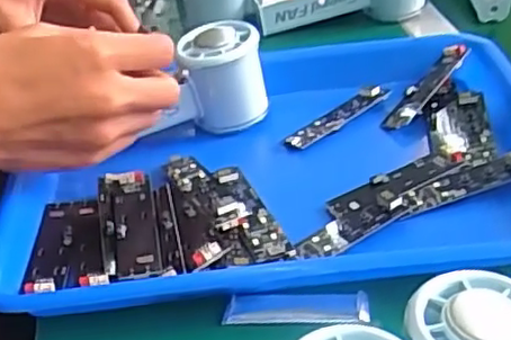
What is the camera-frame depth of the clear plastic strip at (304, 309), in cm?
38.0
